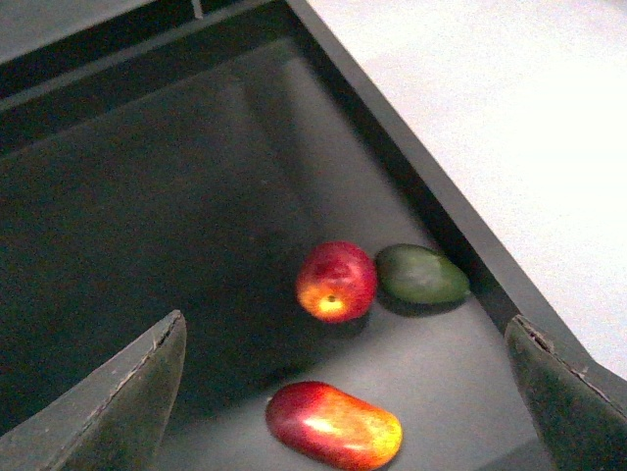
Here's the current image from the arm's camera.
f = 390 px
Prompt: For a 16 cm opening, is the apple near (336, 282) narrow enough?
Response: Yes.

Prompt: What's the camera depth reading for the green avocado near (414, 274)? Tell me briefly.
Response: Somewhere near 37.9 cm.

